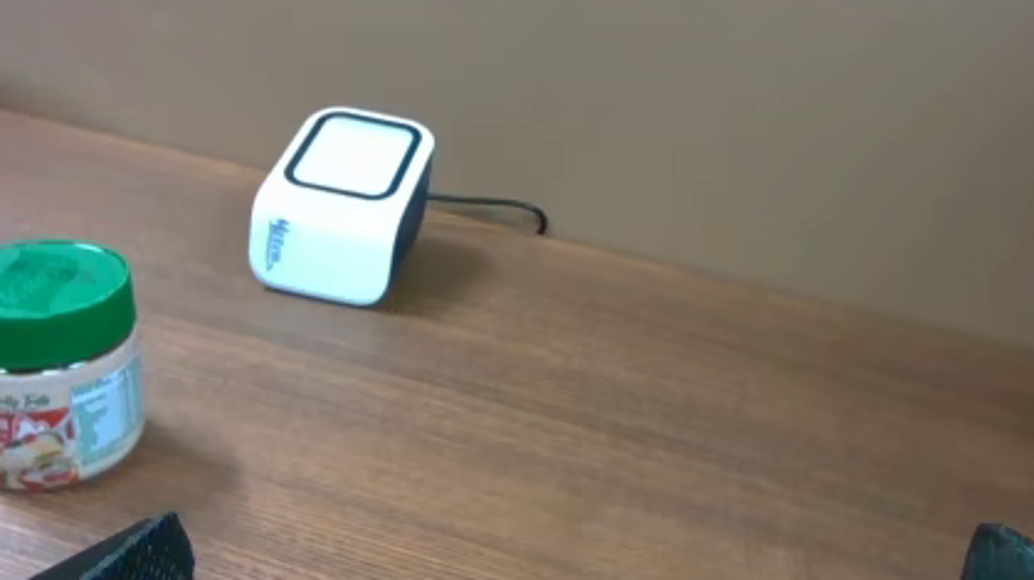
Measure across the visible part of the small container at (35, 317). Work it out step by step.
Real size ≈ 9.9 cm
Edges: (30, 244), (49, 487)
Size in the image = √((49 − 30)² + (487 − 244)²) = 244 px
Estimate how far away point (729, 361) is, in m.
0.51
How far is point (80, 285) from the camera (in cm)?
31.3
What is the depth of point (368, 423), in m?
0.40
